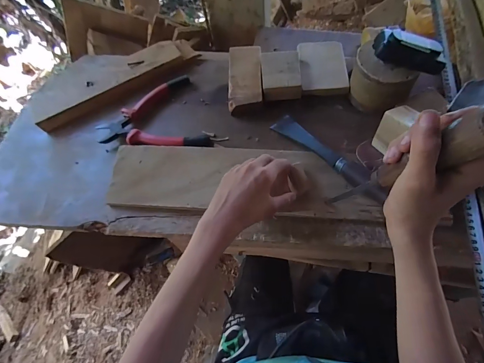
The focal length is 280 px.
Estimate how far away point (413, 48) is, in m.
0.389
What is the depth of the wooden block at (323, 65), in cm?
50.6
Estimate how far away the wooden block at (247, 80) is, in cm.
49.2
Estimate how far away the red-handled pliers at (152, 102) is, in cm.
46.8
